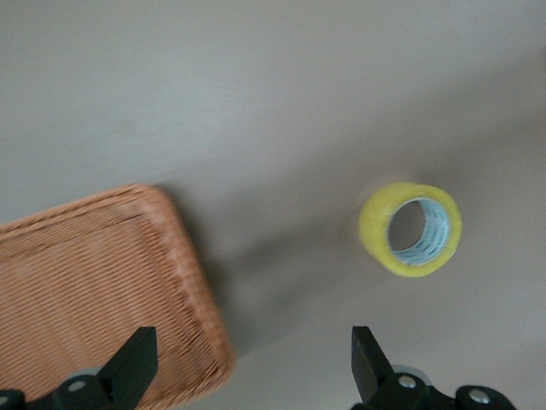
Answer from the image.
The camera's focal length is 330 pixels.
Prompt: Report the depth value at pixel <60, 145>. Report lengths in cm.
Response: Maybe 35.9 cm.

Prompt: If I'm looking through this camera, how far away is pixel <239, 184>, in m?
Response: 0.389 m.

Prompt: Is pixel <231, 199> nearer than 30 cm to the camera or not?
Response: Nope

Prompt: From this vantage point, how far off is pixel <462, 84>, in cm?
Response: I'd say 40.4 cm.

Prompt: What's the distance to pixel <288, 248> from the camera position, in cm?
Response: Pixel <288, 248> sits about 40.9 cm away.

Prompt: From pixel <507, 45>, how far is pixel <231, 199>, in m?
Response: approx 0.386 m

